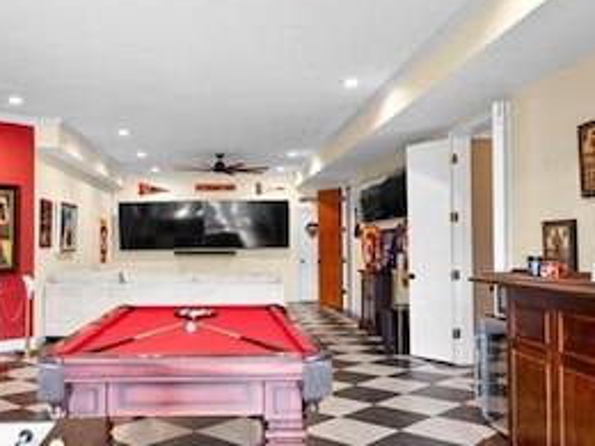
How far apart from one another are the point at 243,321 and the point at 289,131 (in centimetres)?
441

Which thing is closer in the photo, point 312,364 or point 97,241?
point 312,364

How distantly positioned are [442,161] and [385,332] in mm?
1995

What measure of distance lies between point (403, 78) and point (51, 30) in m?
2.89

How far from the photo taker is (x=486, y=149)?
20.4 ft

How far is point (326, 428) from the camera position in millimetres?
3776

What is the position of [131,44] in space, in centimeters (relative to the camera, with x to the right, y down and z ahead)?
(-125, -131, 412)

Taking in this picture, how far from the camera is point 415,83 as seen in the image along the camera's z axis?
4835 millimetres

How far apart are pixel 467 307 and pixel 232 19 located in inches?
143

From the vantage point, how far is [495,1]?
3495 millimetres

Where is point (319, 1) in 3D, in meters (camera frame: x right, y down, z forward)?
(0.09, -1.34, 3.59)

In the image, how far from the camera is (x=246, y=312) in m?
3.90

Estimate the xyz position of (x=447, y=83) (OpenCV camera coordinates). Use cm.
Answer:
(102, -100, 438)

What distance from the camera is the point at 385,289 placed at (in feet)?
23.4

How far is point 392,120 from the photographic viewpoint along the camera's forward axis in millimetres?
5568

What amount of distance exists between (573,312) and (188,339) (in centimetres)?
171

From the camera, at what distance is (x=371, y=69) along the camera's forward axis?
16.5 feet

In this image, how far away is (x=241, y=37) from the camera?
4125 mm

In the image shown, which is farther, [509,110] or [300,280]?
[300,280]

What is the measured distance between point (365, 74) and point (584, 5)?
2.26 meters

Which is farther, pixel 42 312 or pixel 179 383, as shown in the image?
pixel 42 312

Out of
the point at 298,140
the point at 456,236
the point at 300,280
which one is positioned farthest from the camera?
the point at 300,280

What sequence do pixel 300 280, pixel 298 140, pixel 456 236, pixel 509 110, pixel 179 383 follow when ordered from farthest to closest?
pixel 300 280, pixel 298 140, pixel 456 236, pixel 509 110, pixel 179 383
